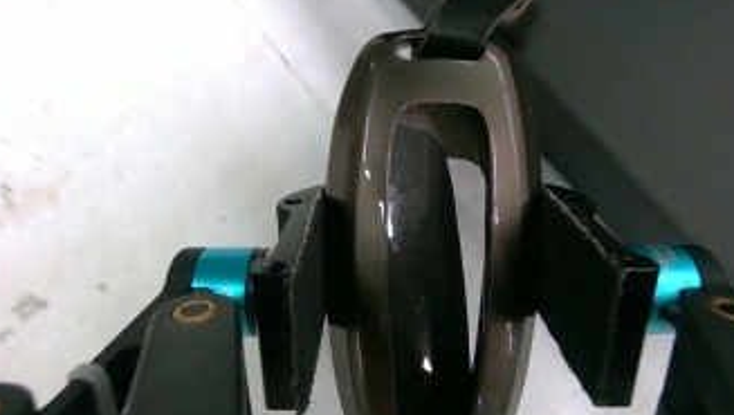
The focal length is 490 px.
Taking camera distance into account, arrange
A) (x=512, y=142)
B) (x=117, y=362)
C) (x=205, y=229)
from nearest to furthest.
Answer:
(x=117, y=362), (x=512, y=142), (x=205, y=229)

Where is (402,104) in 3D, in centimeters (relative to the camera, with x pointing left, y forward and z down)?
(-0.7, 9.3, -2.0)

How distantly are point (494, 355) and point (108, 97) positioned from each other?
131 millimetres

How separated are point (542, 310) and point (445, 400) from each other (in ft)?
0.084

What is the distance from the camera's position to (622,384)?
0.242 ft

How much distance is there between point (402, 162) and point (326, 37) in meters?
0.071

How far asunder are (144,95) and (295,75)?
0.046 meters

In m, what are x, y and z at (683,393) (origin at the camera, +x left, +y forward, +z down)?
(-0.045, 0.067, 0.026)

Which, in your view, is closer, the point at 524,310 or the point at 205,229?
the point at 524,310

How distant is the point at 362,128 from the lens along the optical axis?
0.306ft

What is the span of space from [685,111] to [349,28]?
0.102 metres

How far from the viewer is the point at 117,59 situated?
5.86 inches

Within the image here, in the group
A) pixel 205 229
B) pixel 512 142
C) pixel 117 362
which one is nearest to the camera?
pixel 117 362

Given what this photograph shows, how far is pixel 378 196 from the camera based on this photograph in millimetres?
93

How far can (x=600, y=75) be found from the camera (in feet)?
0.465

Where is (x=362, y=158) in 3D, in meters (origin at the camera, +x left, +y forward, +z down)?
(0.001, 0.093, -0.009)

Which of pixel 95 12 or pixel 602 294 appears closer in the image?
pixel 602 294

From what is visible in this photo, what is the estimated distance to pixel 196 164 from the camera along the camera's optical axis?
0.143 metres

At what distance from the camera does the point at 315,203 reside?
9.3cm

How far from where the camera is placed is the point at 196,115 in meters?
0.145

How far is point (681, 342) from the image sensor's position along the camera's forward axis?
6.7 cm

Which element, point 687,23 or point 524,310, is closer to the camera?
point 524,310
